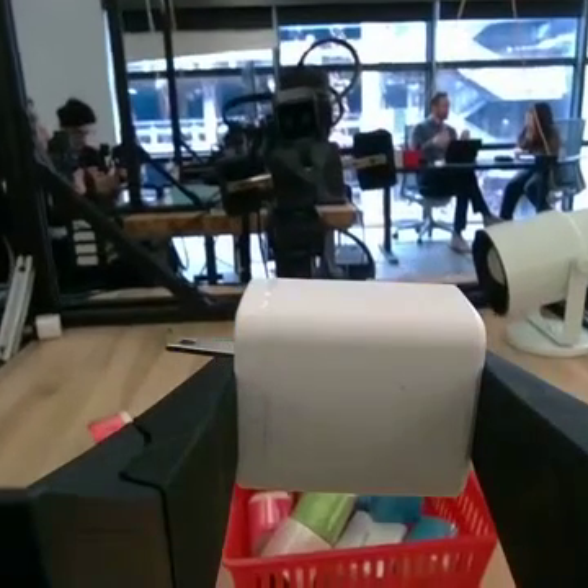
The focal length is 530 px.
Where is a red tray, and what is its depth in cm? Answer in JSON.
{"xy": [446, 562], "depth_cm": 27.9}
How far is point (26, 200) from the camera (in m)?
0.710
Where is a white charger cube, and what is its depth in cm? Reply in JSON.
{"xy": [358, 351], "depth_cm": 9.3}
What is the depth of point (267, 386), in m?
0.095
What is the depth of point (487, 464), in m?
0.092
